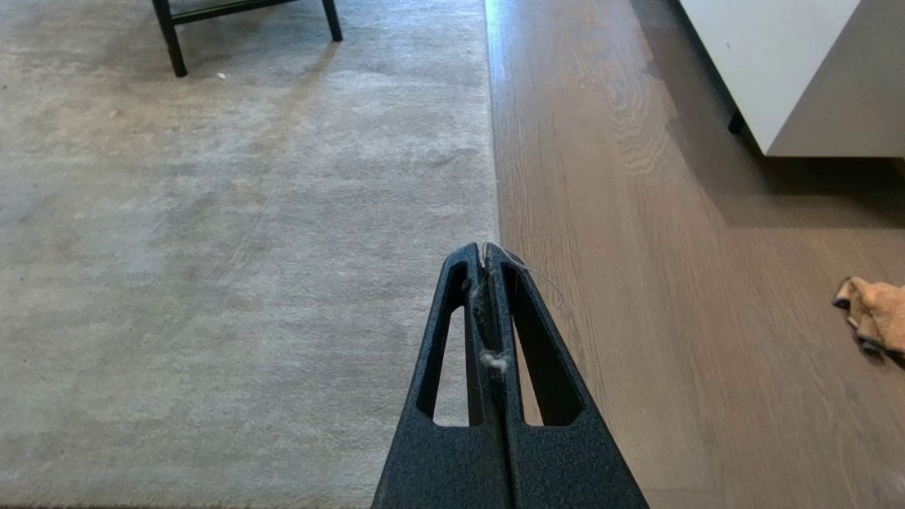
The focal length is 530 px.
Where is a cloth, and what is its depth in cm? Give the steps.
Location: (887, 319)
Endpoints: (880, 355), (889, 283)
Apparent size = √((889 − 880)² + (355 − 283)²) = 73 px
True size ≈ 11.4 cm
Depth = focal length × true size ÷ apparent size = 530 × 11.4 ÷ 73 = 82.8 cm
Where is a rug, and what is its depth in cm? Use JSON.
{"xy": [198, 233], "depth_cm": 98.3}
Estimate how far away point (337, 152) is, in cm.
111.7
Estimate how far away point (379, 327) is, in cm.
86.1
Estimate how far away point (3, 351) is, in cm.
83.6
